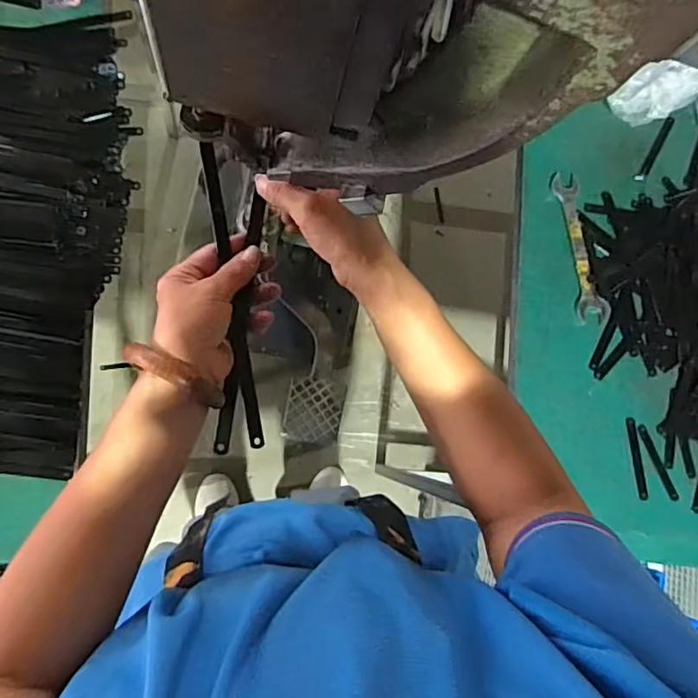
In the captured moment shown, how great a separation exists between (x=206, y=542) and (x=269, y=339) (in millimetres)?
985

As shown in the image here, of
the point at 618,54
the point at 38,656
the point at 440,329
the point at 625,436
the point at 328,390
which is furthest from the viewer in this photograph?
the point at 328,390

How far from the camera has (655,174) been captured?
79.4cm

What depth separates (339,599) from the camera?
0.351m

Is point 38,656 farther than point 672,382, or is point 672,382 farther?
point 672,382

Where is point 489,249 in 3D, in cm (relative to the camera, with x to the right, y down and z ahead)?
(39.9, -28.4, 162.6)

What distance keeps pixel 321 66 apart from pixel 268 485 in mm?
1320

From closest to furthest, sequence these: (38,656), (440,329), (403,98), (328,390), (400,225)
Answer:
(403,98)
(38,656)
(440,329)
(328,390)
(400,225)

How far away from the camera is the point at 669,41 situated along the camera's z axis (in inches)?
7.10

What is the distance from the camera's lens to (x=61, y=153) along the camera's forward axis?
0.703 m

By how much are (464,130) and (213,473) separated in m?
1.321

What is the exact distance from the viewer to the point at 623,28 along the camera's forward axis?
0.590 feet

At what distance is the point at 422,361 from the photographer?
42.8cm

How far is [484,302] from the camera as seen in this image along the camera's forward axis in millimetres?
1653

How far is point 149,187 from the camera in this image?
1.476 m

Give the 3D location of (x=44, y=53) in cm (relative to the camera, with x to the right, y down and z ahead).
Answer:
(-38.3, -37.1, 71.9)

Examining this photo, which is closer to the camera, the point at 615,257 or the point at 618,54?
the point at 618,54

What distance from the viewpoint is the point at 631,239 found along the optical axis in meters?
0.761

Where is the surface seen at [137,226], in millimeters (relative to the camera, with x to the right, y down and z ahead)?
(-553, -320, 1497)

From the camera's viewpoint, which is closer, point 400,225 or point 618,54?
point 618,54

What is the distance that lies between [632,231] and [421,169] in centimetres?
58.8

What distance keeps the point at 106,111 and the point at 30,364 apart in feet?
1.088

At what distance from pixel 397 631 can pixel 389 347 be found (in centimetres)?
20.0
